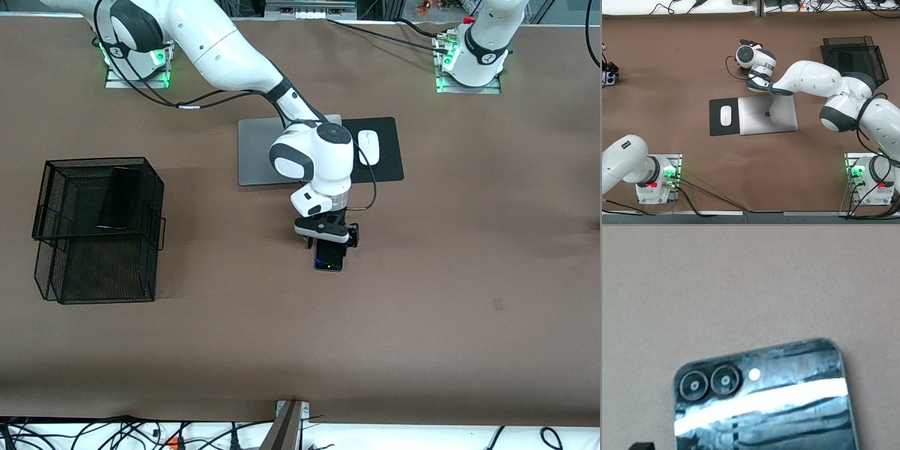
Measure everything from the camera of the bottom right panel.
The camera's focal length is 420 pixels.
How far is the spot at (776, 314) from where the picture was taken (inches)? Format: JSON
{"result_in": 7.8}
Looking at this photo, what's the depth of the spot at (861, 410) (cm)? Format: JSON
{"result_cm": 17.6}
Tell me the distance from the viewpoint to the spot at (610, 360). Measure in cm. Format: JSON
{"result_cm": 21.5}
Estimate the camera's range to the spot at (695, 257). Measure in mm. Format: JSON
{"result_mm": 217}
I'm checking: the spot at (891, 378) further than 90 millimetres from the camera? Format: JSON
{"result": true}
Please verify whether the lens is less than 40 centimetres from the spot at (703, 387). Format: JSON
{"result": true}
